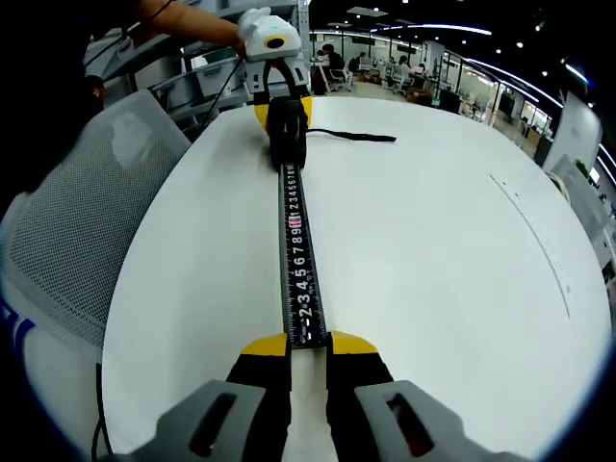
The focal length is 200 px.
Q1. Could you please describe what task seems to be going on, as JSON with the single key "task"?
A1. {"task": "pulling out or holding a tape measure between two grippers over a white table"}

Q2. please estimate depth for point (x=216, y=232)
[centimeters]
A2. 18 cm

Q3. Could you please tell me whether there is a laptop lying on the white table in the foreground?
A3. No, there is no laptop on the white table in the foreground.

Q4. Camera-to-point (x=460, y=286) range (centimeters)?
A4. 14 cm

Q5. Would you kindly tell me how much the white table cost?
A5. Sorry, I can't tell from the photo.

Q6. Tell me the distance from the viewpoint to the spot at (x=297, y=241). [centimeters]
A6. 16 cm

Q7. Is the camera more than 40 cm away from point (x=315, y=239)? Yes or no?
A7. No

